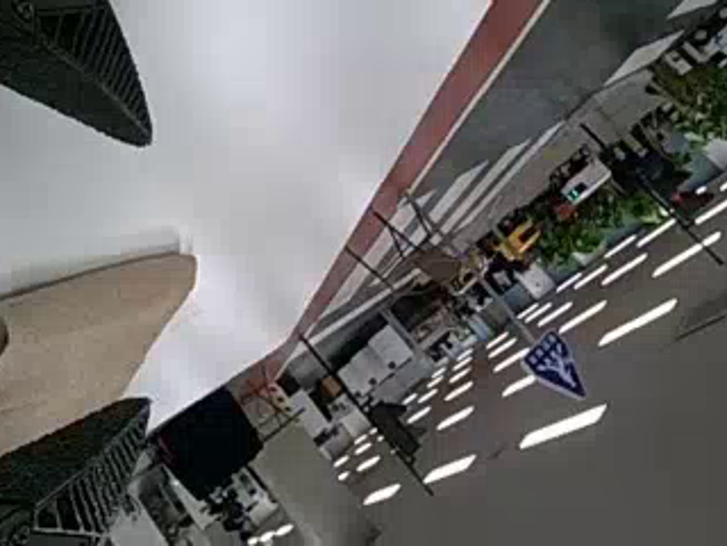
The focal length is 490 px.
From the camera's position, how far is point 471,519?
16.503 ft

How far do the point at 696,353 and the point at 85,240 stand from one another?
17.713 ft

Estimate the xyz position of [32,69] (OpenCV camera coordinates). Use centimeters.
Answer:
(-9.7, -5.9, 13.9)

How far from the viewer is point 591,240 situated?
941.4cm

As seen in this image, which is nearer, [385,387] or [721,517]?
[721,517]

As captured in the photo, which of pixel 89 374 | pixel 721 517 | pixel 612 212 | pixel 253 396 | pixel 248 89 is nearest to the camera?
pixel 248 89

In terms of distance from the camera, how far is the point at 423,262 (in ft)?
13.082

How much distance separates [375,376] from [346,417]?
3.475 feet

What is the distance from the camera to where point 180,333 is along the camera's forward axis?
2.109 ft

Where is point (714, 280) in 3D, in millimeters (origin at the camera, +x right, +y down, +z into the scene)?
(4003, 90, 5699)

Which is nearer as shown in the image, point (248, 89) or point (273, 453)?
point (248, 89)

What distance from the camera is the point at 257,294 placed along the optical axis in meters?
0.726

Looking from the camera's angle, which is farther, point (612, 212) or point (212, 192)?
point (612, 212)

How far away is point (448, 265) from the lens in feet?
13.450

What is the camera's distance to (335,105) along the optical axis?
0.437m

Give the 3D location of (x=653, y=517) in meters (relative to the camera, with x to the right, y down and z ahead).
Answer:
(1.904, 1.609, 3.277)

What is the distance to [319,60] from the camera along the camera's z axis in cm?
36.9

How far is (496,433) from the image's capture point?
21.461 feet

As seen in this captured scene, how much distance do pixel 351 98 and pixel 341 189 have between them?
0.584ft

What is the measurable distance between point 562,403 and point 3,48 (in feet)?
20.934

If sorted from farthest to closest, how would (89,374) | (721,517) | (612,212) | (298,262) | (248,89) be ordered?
1. (612,212)
2. (721,517)
3. (298,262)
4. (89,374)
5. (248,89)

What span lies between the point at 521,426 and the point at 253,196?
632.7 centimetres

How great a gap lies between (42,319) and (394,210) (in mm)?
3762
